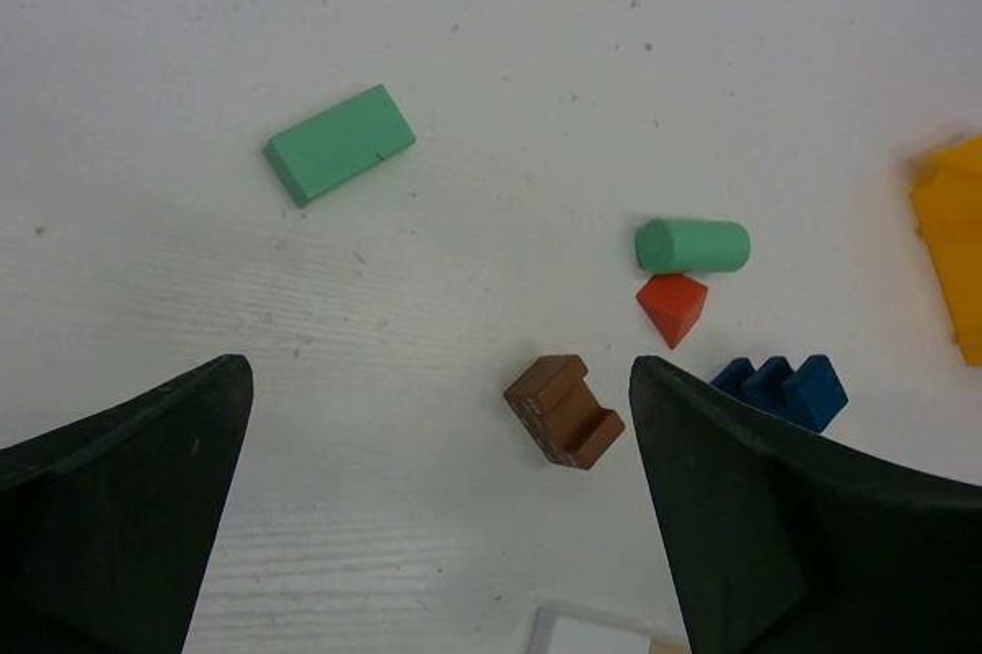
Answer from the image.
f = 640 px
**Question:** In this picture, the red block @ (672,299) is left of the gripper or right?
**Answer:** Right.

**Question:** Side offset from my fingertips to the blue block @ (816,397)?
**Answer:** Right by 0.185 meters.

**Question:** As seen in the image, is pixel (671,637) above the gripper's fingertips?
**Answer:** No.

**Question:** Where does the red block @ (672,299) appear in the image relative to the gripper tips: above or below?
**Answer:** Above.

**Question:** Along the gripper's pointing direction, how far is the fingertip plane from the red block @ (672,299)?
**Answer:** Approximately 0.148 meters.

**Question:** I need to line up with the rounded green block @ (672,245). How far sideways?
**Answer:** Right by 0.115 meters.

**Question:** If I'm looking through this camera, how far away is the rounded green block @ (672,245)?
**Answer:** Approximately 0.331 meters.

